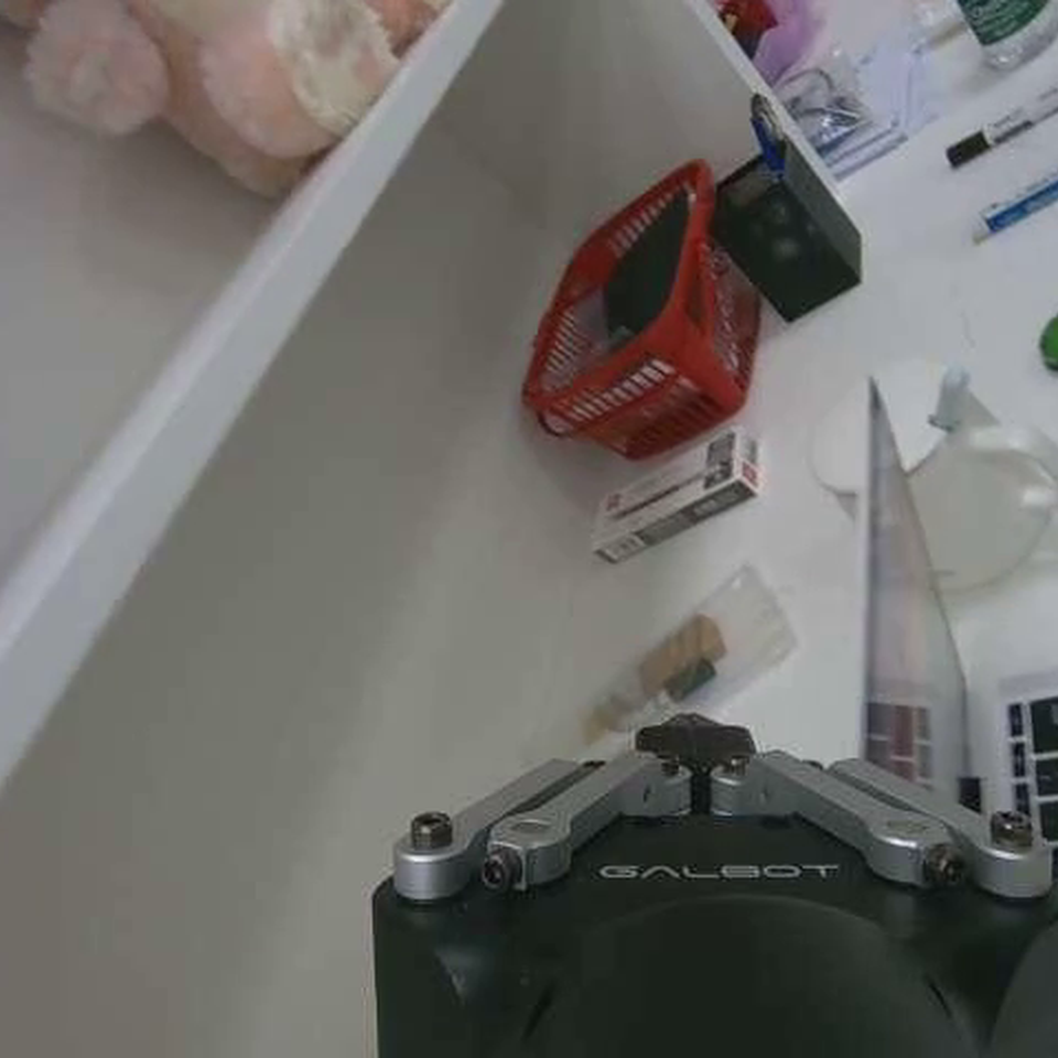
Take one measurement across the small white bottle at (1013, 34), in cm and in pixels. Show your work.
Actual span: about 6.4 cm
Opposite edges: (975, 34), (1056, 34)
Span in pixels = 1056 - 975 = 81 px
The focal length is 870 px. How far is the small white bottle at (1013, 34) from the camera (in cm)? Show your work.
Depth = focal length * actual span / span in pixels = 870 * 6.4 / 81 = 68.7 cm
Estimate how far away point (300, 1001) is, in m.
0.465
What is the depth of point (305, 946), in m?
0.475
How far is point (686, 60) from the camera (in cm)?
70.7
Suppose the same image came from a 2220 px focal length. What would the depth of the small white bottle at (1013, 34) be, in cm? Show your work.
Depth = focal length * actual span / span in pixels = 2220 * 6.4 / 81 = 175.4 cm
